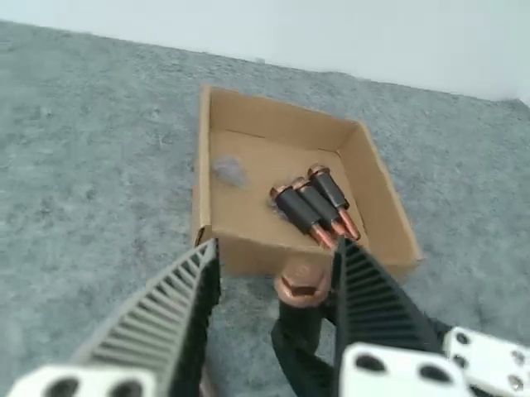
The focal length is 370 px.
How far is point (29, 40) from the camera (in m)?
0.358
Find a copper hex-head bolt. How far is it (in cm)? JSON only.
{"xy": [296, 210], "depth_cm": 29.8}
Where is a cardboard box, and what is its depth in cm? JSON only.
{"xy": [277, 138], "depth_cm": 37.8}
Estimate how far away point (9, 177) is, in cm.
23.9
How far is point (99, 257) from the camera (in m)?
0.219
